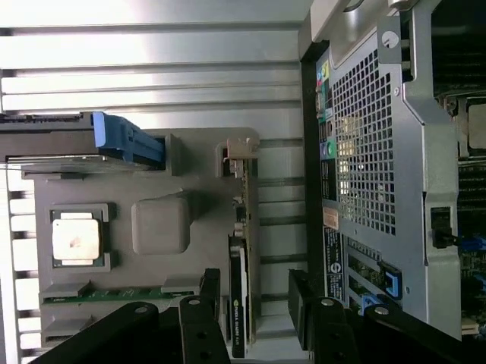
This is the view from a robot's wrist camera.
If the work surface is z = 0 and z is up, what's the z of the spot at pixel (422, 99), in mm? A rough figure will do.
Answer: 156 millimeters
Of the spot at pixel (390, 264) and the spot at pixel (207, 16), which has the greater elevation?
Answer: the spot at pixel (390, 264)
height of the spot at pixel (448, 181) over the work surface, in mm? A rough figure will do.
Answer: 170 millimeters
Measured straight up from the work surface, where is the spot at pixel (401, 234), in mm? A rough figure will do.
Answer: 150 millimeters
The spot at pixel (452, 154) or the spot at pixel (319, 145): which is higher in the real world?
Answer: the spot at pixel (452, 154)
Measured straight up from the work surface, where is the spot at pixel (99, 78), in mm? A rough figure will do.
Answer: 0 millimeters
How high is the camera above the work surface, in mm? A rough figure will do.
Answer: 305 millimeters
